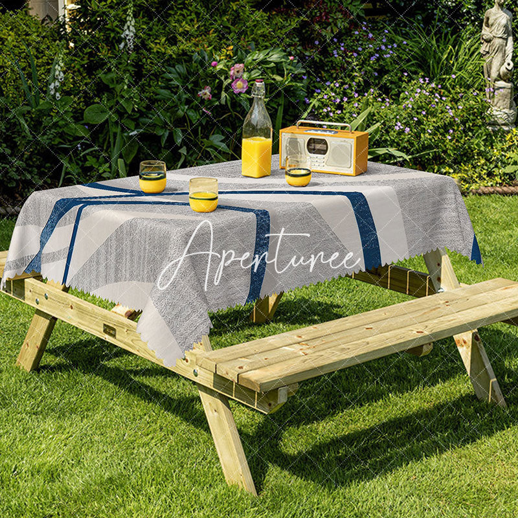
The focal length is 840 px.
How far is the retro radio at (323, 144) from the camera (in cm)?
365.2
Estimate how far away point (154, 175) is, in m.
3.34
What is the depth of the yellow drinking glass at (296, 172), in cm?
342.8
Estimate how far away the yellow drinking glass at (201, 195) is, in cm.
303.1
